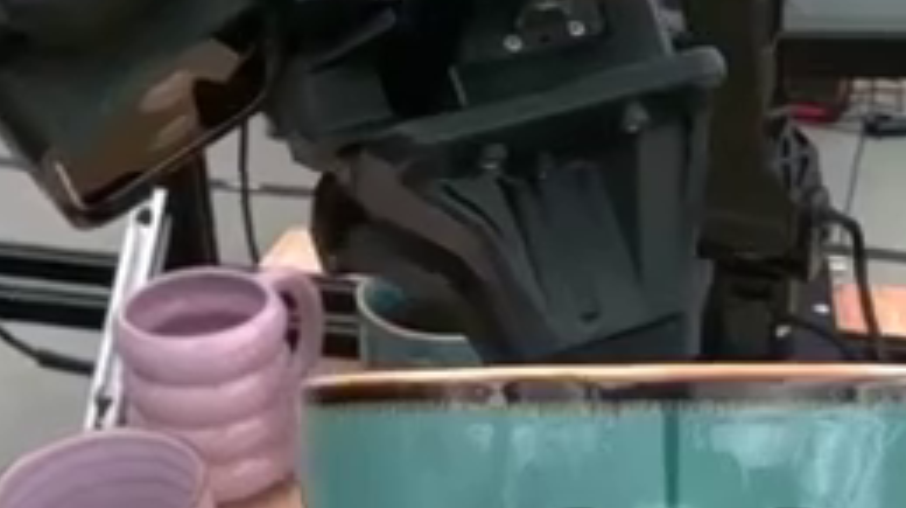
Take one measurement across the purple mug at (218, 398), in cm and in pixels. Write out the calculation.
Physical size ~ 12.4 cm
Endpoints: (218, 268), (218, 499)
Size in pixels = 499 - 268 = 231 px
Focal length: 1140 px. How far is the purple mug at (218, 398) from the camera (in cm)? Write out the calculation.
Distance from the camera = focal length * physical size / size in pixels = 1140 * 12.4 / 231 = 61.2 cm
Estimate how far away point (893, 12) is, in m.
1.02
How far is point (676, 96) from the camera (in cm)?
18.3
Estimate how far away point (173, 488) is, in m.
0.49
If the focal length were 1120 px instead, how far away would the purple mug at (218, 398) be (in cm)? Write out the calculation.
Distance from the camera = focal length * physical size / size in pixels = 1120 * 12.4 / 231 = 60.1 cm
